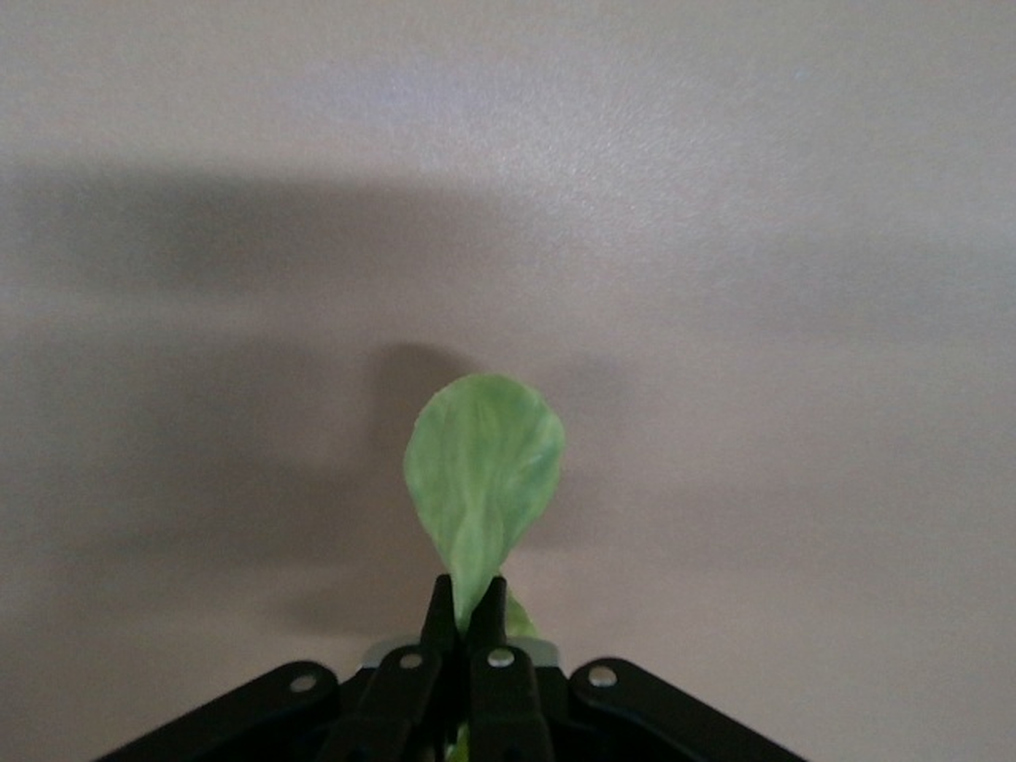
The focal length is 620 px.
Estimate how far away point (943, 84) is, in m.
0.175
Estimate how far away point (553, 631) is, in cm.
21.3
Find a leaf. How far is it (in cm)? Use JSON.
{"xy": [481, 469], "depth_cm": 15.6}
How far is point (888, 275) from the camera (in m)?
0.190
